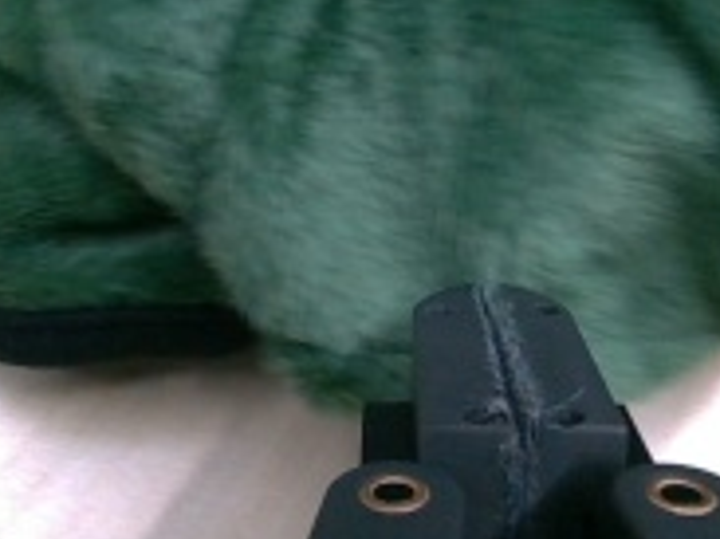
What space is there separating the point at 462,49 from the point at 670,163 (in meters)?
0.033

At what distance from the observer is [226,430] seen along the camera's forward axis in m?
0.138

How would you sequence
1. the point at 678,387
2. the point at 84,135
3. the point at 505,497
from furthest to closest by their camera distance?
the point at 678,387 → the point at 84,135 → the point at 505,497

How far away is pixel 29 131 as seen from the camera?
5.00 inches

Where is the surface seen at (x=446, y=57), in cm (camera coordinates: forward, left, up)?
(11.9, -1.2, 2.9)

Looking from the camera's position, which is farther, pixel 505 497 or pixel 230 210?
pixel 230 210

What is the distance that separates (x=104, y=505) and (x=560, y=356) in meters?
0.078

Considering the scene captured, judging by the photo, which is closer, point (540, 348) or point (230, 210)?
point (540, 348)

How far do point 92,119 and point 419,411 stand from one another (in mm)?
67

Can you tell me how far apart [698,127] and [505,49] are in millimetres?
28

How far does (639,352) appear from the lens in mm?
111

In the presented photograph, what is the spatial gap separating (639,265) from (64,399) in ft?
0.296

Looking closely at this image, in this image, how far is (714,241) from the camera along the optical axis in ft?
0.376

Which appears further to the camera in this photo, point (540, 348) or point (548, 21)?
point (548, 21)

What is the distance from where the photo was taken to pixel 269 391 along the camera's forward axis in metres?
0.142

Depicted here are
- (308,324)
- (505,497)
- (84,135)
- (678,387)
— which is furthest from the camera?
(678,387)

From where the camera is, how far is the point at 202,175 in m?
0.122

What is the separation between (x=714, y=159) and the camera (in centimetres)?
11.3

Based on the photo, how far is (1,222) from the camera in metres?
0.127

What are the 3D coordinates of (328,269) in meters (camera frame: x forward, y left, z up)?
(0.100, 0.003, 0.000)

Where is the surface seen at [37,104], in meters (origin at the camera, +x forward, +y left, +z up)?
(0.128, 0.047, 0.024)

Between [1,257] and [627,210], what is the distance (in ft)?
0.290

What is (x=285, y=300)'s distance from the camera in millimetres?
102
